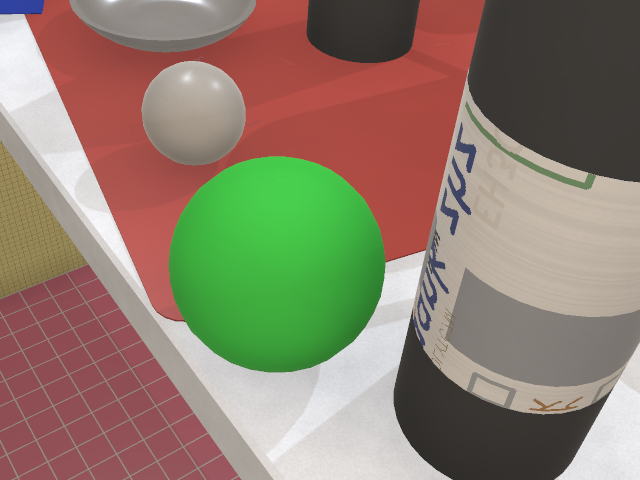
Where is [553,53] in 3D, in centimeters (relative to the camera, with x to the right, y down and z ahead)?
(4.2, -3.3, 13.3)

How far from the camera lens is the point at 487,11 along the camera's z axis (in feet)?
0.49

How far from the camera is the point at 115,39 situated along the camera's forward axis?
367 mm

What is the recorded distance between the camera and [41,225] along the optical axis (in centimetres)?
112.0

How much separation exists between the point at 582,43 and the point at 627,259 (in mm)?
49

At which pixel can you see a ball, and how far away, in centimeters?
(277, 264), 19.9 centimeters

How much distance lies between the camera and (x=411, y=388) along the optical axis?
21.8cm

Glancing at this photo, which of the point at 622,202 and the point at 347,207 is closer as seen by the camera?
the point at 622,202

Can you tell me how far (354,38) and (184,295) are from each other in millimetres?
221

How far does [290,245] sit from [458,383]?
0.06 m

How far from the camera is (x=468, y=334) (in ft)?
0.60

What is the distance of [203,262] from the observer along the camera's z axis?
8.07 inches

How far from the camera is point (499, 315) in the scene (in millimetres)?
174

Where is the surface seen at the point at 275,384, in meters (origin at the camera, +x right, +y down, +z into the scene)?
(-0.014, 0.047, 0.241)

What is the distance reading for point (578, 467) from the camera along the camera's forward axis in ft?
0.74

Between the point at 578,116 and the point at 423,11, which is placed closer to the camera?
the point at 578,116

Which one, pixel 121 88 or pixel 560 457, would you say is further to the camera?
pixel 121 88

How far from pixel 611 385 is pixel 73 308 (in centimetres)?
106.1
